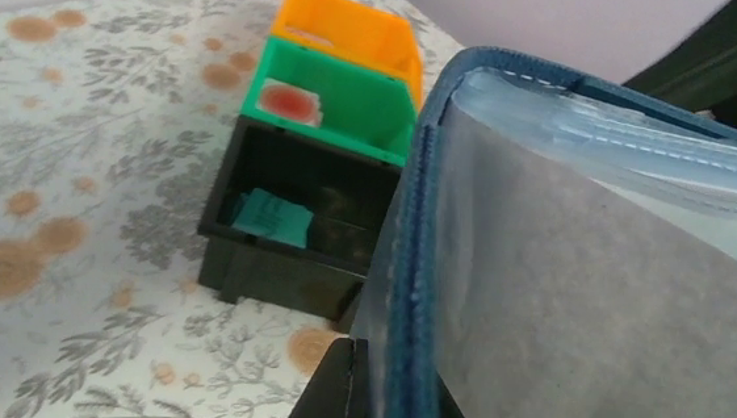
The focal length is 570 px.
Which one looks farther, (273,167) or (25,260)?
(273,167)

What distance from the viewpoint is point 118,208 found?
1.457 ft

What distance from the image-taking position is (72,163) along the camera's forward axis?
1.485 ft

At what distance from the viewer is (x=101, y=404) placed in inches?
14.03

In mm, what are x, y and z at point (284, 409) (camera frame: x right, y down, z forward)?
(-57, 135, 396)

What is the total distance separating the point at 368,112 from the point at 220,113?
5.76 inches

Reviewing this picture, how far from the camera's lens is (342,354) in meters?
0.09

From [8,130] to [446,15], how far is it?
64.2cm

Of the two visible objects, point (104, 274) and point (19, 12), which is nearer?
point (104, 274)

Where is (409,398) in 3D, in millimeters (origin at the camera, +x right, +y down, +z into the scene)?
(5, 23, 71)

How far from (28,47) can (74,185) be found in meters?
0.17

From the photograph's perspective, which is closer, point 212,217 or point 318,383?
point 318,383

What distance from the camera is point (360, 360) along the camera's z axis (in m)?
0.08

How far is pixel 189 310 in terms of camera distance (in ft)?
1.36

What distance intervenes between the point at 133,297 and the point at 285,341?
0.11 metres

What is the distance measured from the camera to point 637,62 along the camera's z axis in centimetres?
73.2

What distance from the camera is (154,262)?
42.7cm

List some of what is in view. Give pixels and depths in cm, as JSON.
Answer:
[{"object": "green bin", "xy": [346, 108], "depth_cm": 56.8}, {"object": "black bin", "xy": [267, 268], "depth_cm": 39.2}]
